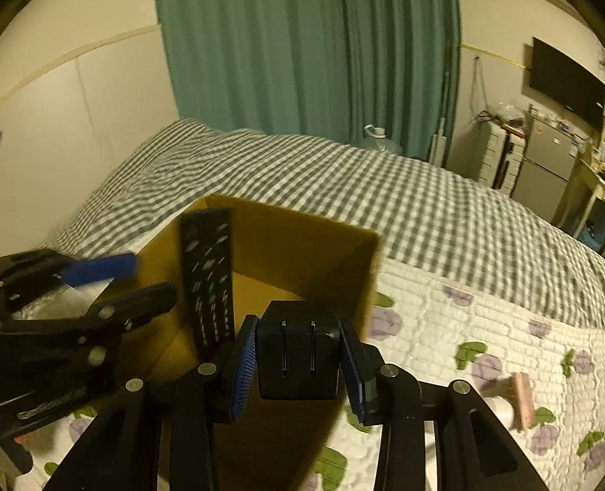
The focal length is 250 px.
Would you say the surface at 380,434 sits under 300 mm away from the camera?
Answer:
Yes
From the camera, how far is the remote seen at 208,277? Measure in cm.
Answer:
17.7 cm
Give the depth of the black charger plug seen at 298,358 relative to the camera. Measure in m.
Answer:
0.101 m
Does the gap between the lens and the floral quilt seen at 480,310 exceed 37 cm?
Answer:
No
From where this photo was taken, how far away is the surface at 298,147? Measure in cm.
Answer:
50.5 cm
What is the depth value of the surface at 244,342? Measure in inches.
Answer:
3.7 in
